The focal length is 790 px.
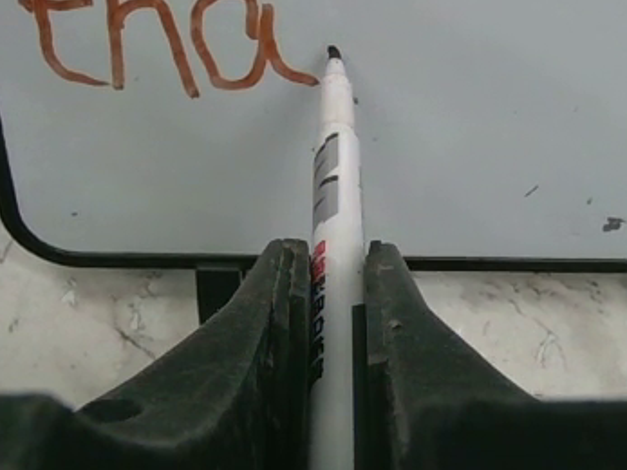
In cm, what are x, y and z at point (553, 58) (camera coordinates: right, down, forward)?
(6.4, -4.6, 20.0)

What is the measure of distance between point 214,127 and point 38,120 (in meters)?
0.05

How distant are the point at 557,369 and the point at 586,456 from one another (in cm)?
24.8

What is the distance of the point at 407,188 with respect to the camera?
22.7cm

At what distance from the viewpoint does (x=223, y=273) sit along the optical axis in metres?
0.25

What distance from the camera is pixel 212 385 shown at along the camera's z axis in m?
0.08

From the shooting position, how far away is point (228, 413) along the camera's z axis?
0.07 metres

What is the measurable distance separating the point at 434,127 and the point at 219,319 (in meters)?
0.13

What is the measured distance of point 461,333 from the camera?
0.881 feet

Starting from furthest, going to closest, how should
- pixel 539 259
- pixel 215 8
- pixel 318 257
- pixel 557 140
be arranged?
1. pixel 539 259
2. pixel 557 140
3. pixel 215 8
4. pixel 318 257

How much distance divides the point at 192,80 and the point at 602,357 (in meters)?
0.17

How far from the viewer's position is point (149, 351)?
263 millimetres

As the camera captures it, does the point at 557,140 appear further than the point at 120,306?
No

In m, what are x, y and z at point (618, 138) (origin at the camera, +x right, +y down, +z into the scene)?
(0.087, -0.027, 0.216)

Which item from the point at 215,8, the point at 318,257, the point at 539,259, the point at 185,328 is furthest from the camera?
the point at 185,328

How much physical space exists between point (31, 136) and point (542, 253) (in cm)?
15.4

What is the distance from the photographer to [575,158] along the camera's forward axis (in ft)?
0.72

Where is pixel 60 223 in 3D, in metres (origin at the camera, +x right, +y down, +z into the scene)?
(-0.073, -0.004, 0.234)

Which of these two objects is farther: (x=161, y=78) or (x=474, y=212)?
(x=474, y=212)

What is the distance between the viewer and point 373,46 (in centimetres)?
19.7

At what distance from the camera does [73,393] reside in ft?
0.85

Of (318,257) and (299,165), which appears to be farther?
(299,165)

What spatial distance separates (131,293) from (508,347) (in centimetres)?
12.8
